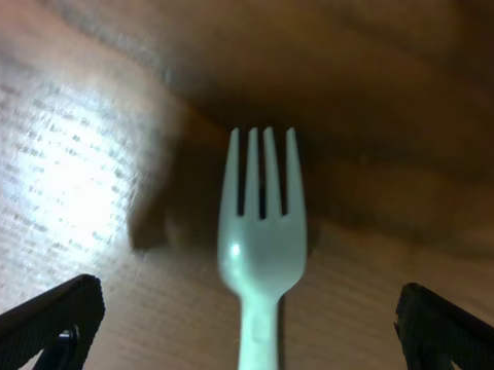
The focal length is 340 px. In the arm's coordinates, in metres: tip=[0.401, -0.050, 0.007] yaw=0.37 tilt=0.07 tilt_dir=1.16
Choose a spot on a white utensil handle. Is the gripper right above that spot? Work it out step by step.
White utensil handle: at (257, 353)
Where the gripper would land: (245, 290)
Gap right in the image ≈ 0.004 m
Gap up in the image ≈ -0.037 m
Image right, in the arm's axes = (cos(yaw), sin(yaw)) = (cos(0.37), sin(0.37)) = (0.932, 0.362)
Image up, in the arm's axes = (-sin(yaw), cos(yaw)) = (-0.362, 0.932)
Move = gap right × image right + gap up × image up = 0.004 × (0.932, 0.362) + (-0.037) × (-0.362, 0.932) = (0.017, -0.033) m
Target = tip + move = (0.401, -0.050) + (0.017, -0.033) = (0.418, -0.083) m
Distance to move = √(0.017² + (-0.033)²) = 0.037 m
Lined up (within 0.02 m)? 0.037 ≥ 0.02, so no
